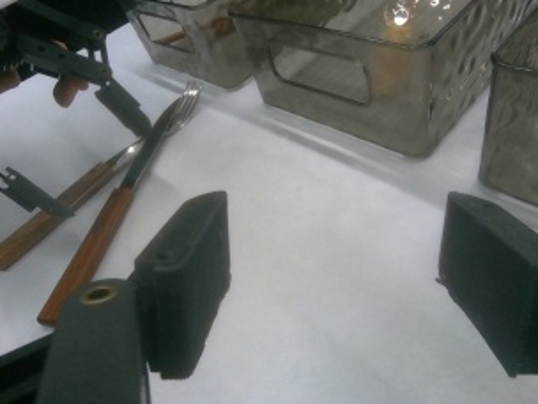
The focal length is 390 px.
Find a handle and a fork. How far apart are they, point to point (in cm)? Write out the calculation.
Handle: pixel (92, 248), depth ≈ 23.8 cm
Fork: pixel (174, 117), depth ≈ 32.5 cm
Difference across the image ≈ 10.1 cm
Depth difference = 32.5 − 23.8 = 8.7 cm
Straight-line distance = √(difference across the image² + depth difference²) = √(10.1² + 8.7²) = 13.3 cm
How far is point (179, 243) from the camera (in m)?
0.074
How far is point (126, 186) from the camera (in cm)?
27.2
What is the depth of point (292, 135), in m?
0.282
